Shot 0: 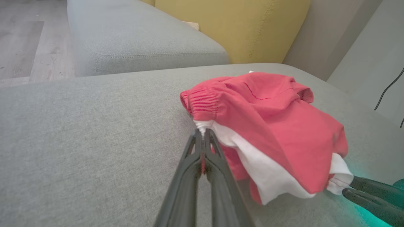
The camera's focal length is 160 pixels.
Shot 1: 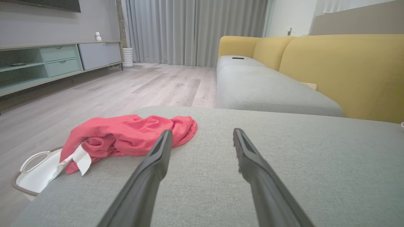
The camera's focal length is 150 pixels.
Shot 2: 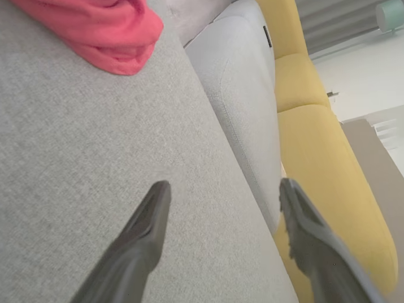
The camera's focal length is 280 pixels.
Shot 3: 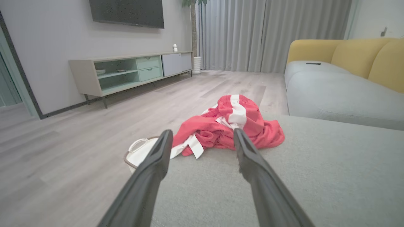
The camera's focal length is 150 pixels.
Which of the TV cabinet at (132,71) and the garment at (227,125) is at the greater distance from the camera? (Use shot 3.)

The TV cabinet.

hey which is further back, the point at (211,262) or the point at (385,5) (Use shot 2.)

The point at (385,5).

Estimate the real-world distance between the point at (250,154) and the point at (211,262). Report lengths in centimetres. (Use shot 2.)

49.7 cm.

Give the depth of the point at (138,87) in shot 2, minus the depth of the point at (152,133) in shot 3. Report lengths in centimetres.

-93.9 cm.

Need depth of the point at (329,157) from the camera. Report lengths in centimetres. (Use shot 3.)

30.9 cm.

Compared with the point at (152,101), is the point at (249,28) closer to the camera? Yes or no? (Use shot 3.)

No.

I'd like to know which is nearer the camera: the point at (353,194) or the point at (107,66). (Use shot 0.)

The point at (353,194).

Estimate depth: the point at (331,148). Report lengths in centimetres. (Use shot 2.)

124.2 cm.

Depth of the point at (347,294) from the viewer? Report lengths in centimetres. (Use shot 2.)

5.8 cm.

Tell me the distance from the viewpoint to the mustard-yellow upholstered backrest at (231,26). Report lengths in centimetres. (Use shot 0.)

73.5 cm.

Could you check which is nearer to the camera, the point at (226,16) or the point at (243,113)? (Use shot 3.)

The point at (243,113).

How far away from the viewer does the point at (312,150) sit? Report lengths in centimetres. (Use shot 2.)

127.4 cm.

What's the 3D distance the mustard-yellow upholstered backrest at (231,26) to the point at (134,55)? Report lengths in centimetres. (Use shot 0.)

48.0 cm.

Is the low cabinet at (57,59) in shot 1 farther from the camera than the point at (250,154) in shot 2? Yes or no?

Yes.

